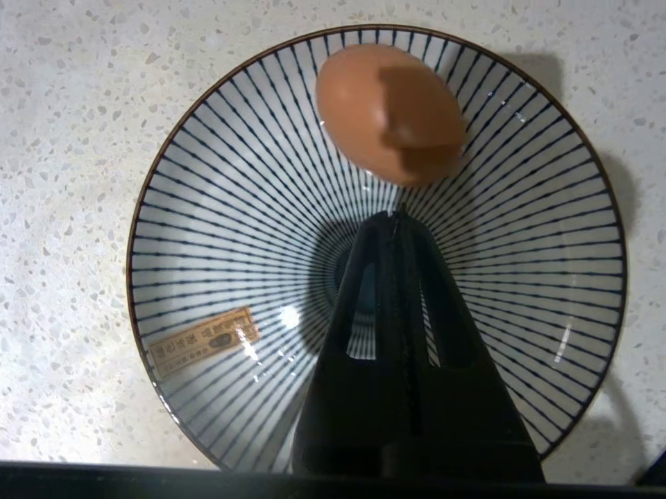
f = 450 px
### I want to know how far pixel 150,298 is from the camera. Report lengths in m.
around 0.172 m

### Tell me the distance from the viewpoint to pixel 150,396. Report lengths in m.
around 0.200 m

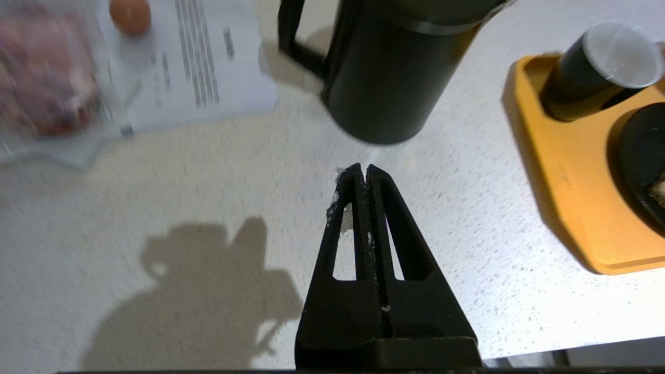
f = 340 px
### I want to know how far the kettle at 389,78 is from the camera. Report lengths in m.
around 0.297 m

### Tell me the distance from the viewpoint to pixel 103,299. Report lengths in m.
around 0.324 m

